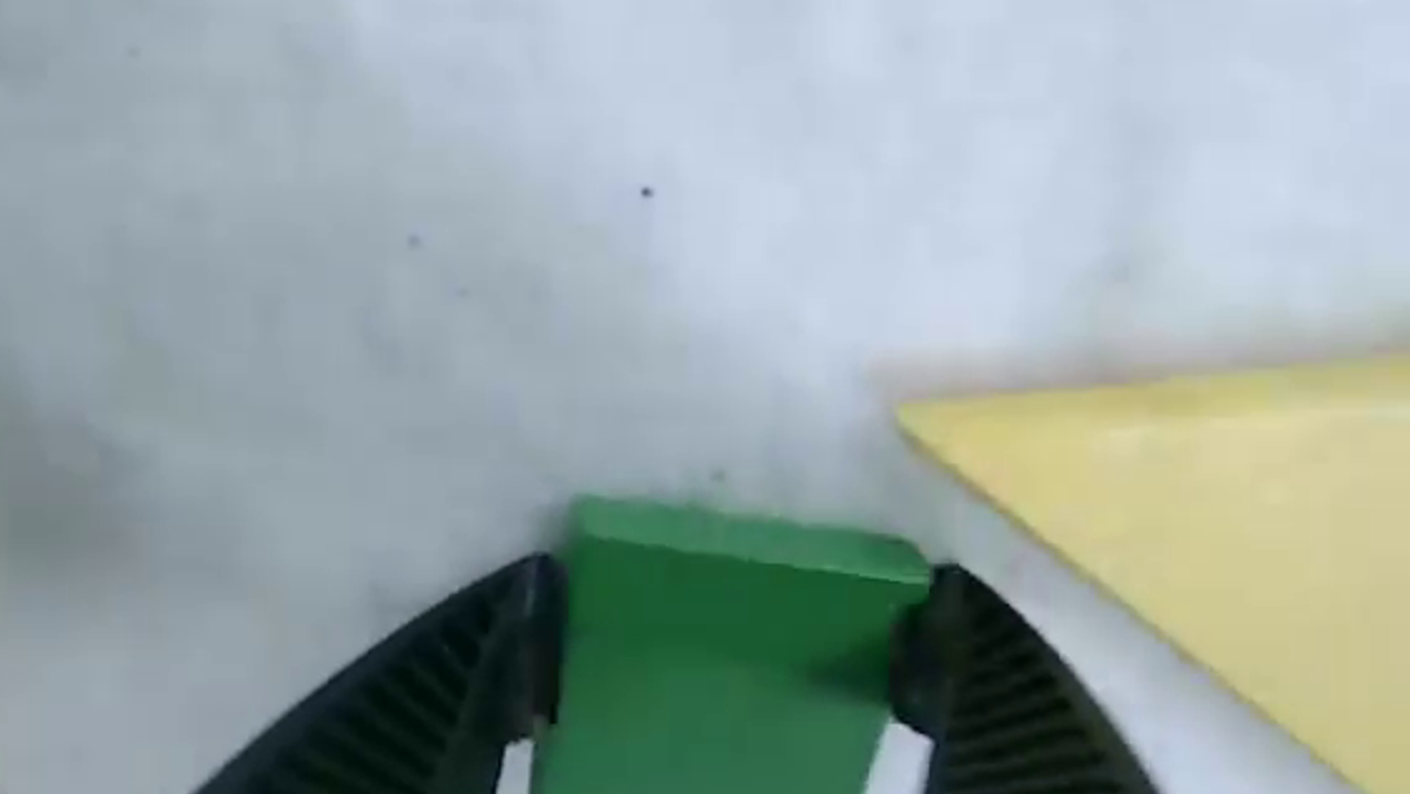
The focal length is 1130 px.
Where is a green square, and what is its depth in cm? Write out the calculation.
Position in the image: (730, 675)
Edge pixels: (564, 657), (887, 697)
Apparent size = sqrt((887 - 564)^2 + (697 - 657)^2) = 325 px
Real size ≈ 3.3 cm
Depth = focal length * real size / apparent size = 1130 * 3.3 / 325 = 11.5 cm
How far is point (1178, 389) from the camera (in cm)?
10.5
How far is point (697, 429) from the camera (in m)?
0.109
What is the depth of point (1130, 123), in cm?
9.6
